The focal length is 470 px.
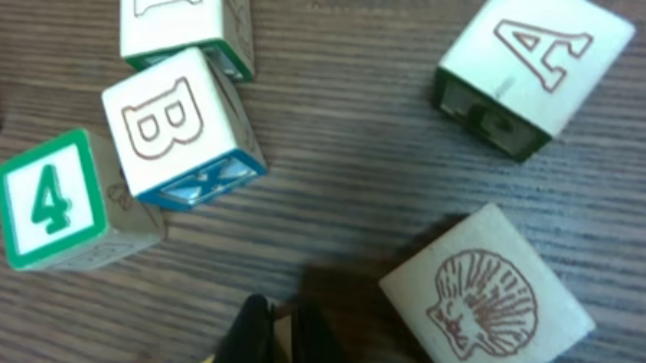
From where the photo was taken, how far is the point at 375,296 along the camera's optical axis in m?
0.13

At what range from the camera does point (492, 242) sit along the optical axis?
0.320 ft

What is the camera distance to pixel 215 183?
12.7cm

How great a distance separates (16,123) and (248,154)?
9.8cm

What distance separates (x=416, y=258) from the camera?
0.325 feet

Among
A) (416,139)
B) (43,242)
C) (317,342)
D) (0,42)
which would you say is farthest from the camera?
(0,42)

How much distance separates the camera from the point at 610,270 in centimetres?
12.1

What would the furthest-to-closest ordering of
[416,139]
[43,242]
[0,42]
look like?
1. [0,42]
2. [416,139]
3. [43,242]

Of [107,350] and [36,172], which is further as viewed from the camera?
[107,350]

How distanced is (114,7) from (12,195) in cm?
7.8

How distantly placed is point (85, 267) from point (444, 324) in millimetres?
101

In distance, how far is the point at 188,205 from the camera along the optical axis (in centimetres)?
13.5

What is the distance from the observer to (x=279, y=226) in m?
0.14

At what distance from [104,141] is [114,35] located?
0.178 ft

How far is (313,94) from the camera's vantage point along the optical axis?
14.2 cm

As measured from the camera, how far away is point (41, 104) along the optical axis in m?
0.16

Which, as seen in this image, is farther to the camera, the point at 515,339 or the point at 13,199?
the point at 13,199

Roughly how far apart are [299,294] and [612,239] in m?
0.08

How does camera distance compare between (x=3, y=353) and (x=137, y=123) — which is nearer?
(x=137, y=123)

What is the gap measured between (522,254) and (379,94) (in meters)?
0.06

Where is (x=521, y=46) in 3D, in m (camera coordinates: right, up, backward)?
(0.043, 0.029, -0.102)

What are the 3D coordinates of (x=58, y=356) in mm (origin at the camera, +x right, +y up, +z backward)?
(-80, -53, -140)

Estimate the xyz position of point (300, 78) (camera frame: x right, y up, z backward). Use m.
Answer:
(-0.007, 0.032, -0.143)
